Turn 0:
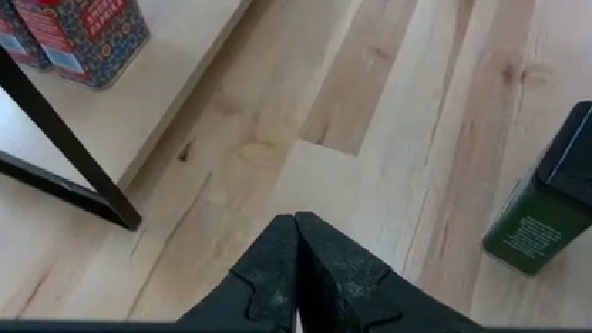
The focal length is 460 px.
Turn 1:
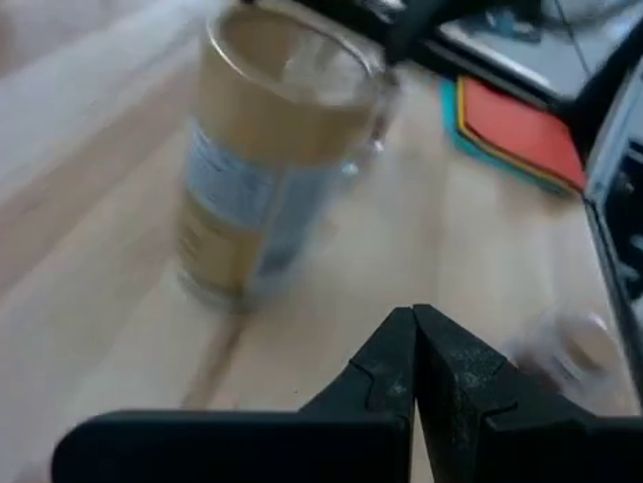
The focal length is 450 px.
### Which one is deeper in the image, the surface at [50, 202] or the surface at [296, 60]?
the surface at [50, 202]

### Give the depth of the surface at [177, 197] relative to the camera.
about 243 millimeters

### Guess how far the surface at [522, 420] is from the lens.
about 53 millimeters

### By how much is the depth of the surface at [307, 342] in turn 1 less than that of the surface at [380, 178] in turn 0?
102 millimeters

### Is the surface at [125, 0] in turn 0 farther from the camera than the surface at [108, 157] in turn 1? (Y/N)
Y

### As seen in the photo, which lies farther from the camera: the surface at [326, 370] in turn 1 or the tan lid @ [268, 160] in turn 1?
the surface at [326, 370] in turn 1

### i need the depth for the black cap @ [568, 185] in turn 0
about 212 millimeters

